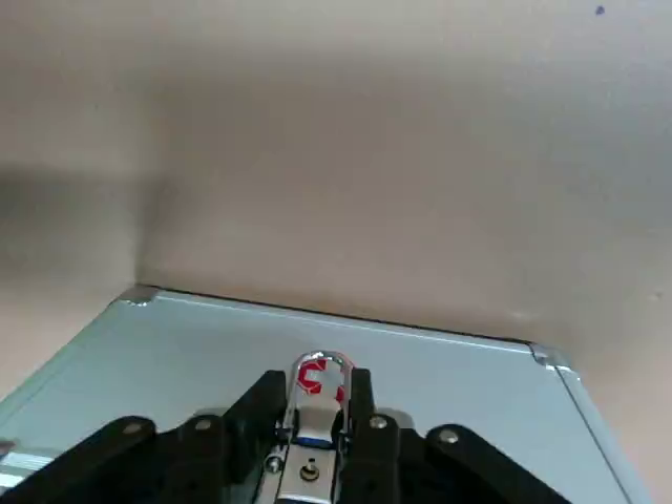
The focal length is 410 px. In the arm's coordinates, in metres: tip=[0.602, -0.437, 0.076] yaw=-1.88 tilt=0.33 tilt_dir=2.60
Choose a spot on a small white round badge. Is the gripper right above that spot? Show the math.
Small white round badge: pixel (317, 376)
Going straight down, the gripper lands at: (316, 389)
Gap right in the image ≈ -0.001 m
Gap up in the image ≈ -0.003 m
Image right, in the arm's axes = (cos(yaw), sin(yaw)) = (cos(-1.88), sin(-1.88)) = (-0.304, -0.953)
Image up, in the arm's axes = (-sin(yaw), cos(yaw)) = (0.953, -0.304)
Move = gap right · image right + gap up · image up = -0.001 · (-0.304, -0.953) + (-0.003) · (0.953, -0.304) = (-0.003, 0.002) m
New position = tip + move = (0.602, -0.437) + (-0.003, 0.002) = (0.599, -0.435) m
Length of the move = √((-0.003)² + 0.002²) = 0.004 m
Lined up (within 0.02 m)? 0.004 < 0.02, so yes
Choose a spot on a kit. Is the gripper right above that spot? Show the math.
Kit: pixel (453, 368)
Going straight down, the gripper lands at: (316, 389)
Gap right in the image ≈ 0.060 m
Gap up in the image ≈ -0.019 m (measured in the arm's xy plane; from this camera angle, the point appears above the landing spot)
Image right, in the arm's axes = (cos(yaw), sin(yaw)) = (cos(-1.88), sin(-1.88)) = (-0.304, -0.953)
Image up, in the arm's axes = (-sin(yaw), cos(yaw)) = (0.953, -0.304)
Move = gap right · image right + gap up · image up = 0.060 · (-0.304, -0.953) + (-0.019) · (0.953, -0.304) = (-0.036, -0.051) m
New position = tip + move = (0.602, -0.437) + (-0.036, -0.051) = (0.566, -0.488) m
Length of the move = √((-0.036)² + (-0.051)²) = 0.062 m
Lined up (within 0.02 m)? 0.062 ≥ 0.02, so no
